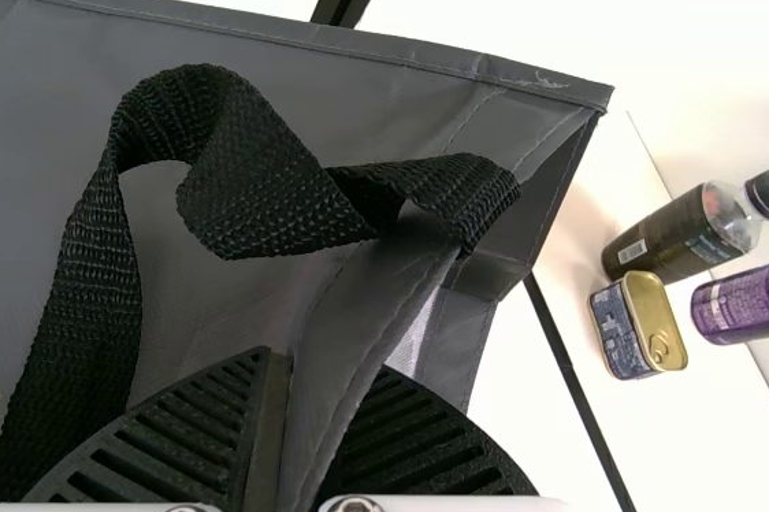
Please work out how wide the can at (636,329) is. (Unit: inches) 2.8 in wide.
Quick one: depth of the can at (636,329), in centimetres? It's roughly 49.0 cm from the lens.
